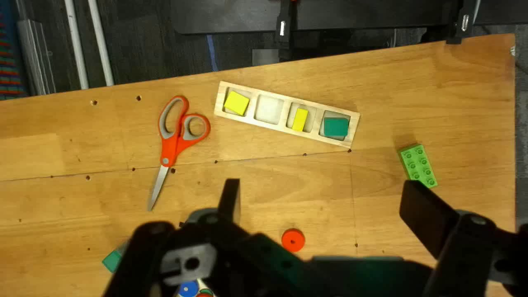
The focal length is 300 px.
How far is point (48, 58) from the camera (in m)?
1.32
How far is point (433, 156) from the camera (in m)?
0.44
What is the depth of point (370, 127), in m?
0.45
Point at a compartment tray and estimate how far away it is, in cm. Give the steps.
Location: (284, 121)
Edge pixels: (216, 98), (355, 131)
Size in pixels = sqrt((355 - 216)^2 + (131 - 98)^2) = 143 px
Real size: about 21.9 cm
Depth = focal length * real size / size in pixels = 300 * 21.9 / 143 = 45.9 cm
